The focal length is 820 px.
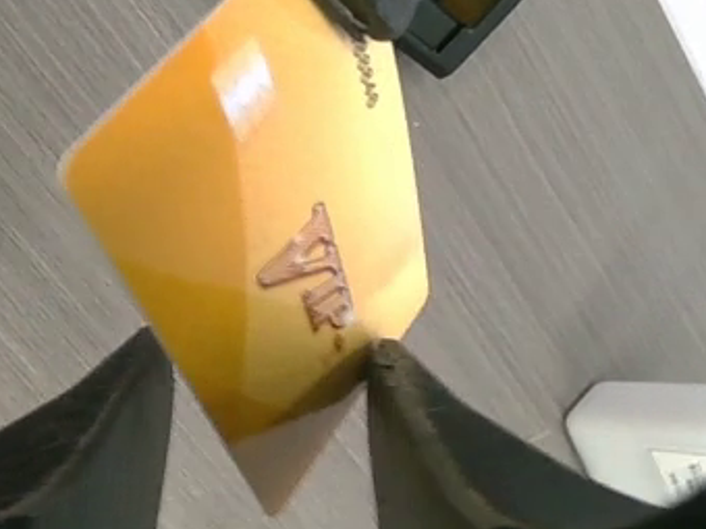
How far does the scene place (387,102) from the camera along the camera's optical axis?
12.0cm

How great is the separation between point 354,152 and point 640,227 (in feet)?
1.574

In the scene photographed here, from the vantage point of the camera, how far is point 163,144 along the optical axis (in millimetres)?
95

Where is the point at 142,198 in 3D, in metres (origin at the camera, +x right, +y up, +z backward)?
(-0.025, 0.008, -0.095)

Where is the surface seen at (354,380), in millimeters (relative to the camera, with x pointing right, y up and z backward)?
(0, -20, -143)

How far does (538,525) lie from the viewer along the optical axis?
6.5 centimetres

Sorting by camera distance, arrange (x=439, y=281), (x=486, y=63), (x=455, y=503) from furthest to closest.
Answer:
1. (x=486, y=63)
2. (x=439, y=281)
3. (x=455, y=503)

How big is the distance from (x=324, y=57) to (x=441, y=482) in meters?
0.057

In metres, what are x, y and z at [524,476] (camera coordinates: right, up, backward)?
(0.017, -0.021, -0.084)

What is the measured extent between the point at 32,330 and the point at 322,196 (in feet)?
0.719

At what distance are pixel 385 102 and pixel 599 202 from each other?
44.1cm

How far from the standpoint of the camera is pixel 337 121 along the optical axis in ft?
0.375

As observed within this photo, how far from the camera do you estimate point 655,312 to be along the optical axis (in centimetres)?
56.0

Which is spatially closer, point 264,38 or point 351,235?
point 264,38

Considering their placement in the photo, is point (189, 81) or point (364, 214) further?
point (364, 214)

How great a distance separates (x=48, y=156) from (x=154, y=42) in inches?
2.83

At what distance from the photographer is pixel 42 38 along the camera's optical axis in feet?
1.026

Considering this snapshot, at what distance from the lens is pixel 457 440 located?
0.095 metres

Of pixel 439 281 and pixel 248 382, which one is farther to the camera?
pixel 439 281

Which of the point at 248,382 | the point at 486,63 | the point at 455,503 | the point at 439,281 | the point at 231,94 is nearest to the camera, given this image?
the point at 455,503

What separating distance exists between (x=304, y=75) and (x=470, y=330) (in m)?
0.354

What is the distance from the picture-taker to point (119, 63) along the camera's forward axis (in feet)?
1.091

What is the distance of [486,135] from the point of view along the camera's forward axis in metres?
0.473
